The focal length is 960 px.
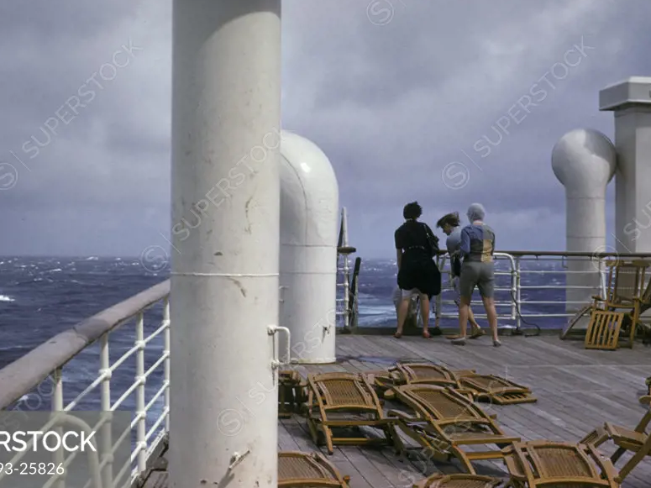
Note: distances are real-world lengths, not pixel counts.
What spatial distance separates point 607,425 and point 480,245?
5744 millimetres

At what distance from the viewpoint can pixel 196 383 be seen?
348 cm

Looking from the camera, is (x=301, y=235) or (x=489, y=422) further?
(x=301, y=235)

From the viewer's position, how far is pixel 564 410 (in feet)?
25.9

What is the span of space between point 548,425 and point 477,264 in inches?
165

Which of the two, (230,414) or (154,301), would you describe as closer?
(230,414)

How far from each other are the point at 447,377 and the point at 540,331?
5999 mm

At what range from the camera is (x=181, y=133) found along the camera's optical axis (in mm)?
3422

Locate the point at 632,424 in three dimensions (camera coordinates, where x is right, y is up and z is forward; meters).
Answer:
(2.36, -1.38, 7.48)

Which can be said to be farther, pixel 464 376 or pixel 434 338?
pixel 434 338

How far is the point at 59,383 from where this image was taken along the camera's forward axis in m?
2.98

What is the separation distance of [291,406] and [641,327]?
6603 mm

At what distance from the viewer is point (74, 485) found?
36.4ft

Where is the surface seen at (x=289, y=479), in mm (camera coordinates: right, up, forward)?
(-178, -1156, 4735)

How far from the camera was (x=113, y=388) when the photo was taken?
814 inches

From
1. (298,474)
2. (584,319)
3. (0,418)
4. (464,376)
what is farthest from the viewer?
(584,319)

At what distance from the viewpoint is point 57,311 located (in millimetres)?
50883

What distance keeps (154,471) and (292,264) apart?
4.39 meters

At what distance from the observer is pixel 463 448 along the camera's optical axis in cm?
649

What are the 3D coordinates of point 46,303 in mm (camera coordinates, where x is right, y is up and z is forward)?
(-16840, -3603, 57674)

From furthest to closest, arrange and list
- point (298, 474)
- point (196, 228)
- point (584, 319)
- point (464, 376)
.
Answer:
point (584, 319), point (464, 376), point (298, 474), point (196, 228)

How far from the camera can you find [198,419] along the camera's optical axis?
351cm

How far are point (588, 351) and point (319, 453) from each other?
6656 mm
